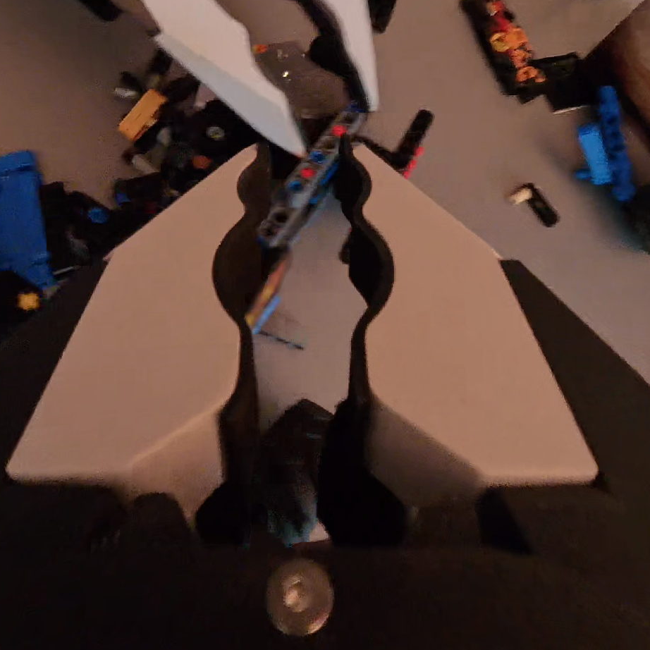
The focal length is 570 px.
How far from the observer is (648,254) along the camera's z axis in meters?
0.281

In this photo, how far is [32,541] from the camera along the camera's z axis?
0.203ft

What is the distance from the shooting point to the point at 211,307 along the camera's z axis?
0.280ft

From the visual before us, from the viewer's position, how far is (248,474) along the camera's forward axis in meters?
0.214

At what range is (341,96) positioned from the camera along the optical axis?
23.0 cm

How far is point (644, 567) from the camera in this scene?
6.3 cm

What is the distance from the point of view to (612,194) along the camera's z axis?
0.930 feet

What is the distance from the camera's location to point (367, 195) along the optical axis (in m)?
0.108

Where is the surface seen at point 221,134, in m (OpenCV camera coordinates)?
(-0.040, -0.074, 0.205)

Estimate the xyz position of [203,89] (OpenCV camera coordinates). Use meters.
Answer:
(-0.055, -0.107, 0.236)

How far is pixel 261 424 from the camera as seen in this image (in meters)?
0.225

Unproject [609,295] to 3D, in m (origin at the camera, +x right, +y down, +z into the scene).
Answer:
(0.132, -0.018, 0.271)
